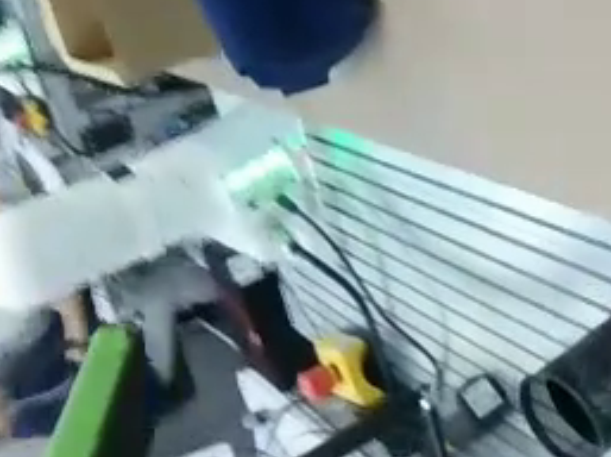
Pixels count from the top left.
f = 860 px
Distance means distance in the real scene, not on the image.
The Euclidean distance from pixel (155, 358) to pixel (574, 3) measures 273.1 cm.
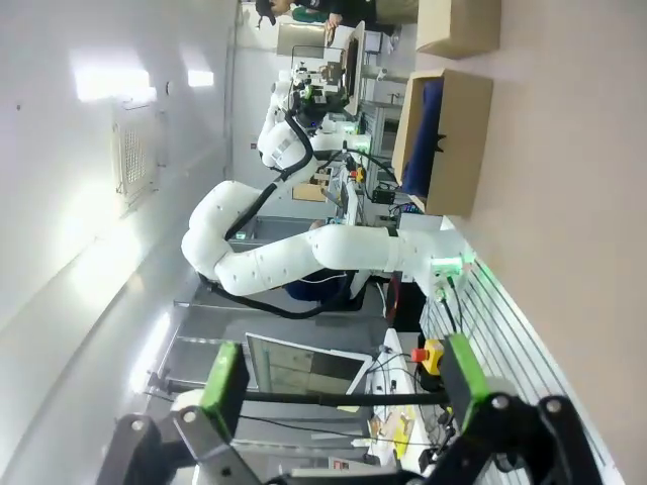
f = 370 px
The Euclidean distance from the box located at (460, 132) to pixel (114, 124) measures 263.2 cm.
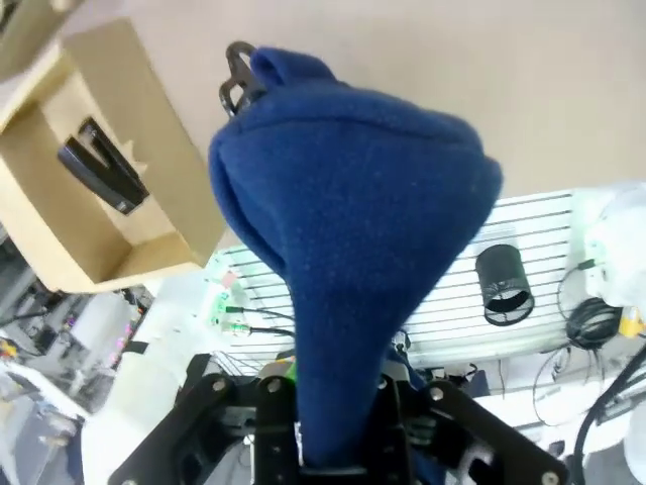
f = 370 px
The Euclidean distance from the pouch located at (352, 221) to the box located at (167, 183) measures 27.3 cm.
